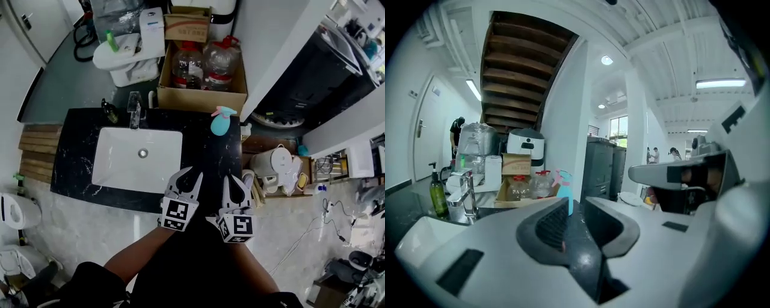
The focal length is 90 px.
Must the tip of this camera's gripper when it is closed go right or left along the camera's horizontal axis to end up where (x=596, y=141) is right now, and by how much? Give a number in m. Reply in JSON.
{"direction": "right", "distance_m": 0.191}

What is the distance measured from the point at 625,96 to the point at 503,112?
6.465 m

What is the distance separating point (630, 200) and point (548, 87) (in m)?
1.892

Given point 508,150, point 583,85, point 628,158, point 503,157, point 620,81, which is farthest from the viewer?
point 620,81

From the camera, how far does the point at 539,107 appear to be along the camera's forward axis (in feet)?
5.545

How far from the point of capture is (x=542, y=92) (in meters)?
1.525

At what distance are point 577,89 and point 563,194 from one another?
94.0 cm

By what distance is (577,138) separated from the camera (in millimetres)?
740

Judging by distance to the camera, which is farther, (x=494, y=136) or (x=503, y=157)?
(x=494, y=136)

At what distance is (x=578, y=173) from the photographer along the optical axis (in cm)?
75.4

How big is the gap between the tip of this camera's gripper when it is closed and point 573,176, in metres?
0.644

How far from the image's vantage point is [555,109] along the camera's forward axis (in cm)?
133.5

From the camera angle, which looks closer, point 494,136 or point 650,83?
point 494,136

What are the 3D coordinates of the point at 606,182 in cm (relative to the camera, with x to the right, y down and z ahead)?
(38.3, 38.2, 113.9)

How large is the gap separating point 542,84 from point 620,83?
4.927 metres

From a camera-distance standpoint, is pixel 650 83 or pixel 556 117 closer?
pixel 556 117

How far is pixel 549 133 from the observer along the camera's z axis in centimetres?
150.1

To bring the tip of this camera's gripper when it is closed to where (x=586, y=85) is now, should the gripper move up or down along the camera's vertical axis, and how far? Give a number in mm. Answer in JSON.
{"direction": "up", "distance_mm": 697}

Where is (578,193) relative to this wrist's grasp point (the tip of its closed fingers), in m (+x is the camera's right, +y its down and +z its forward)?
(-0.002, 0.304, 0.653)

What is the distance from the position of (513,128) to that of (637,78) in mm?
2704

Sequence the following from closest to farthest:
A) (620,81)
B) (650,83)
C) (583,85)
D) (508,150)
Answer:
(583,85)
(508,150)
(650,83)
(620,81)

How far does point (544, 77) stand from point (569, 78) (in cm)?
62.6

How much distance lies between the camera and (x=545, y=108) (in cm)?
210.6

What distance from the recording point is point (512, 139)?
103.5 cm

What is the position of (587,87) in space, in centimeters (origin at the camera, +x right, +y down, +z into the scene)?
(9.1, -61.8, 74.2)

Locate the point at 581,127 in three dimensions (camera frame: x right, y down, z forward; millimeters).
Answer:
(26, -215, 734)

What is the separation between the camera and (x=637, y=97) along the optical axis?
106.7 cm
